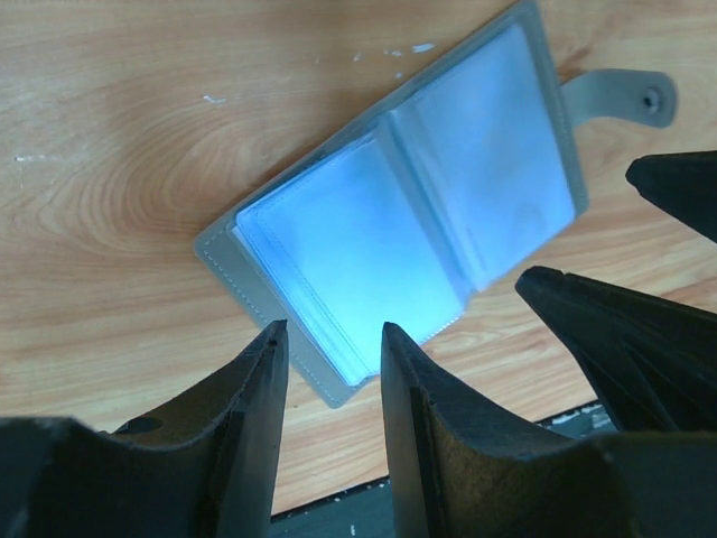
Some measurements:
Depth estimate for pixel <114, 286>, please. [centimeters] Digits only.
16.7
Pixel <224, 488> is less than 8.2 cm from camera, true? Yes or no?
Yes.
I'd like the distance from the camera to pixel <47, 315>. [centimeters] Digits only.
16.1
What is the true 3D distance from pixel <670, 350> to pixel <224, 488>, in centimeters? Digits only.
10.5
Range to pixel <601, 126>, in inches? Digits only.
9.1
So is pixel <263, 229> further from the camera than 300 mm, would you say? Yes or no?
No.
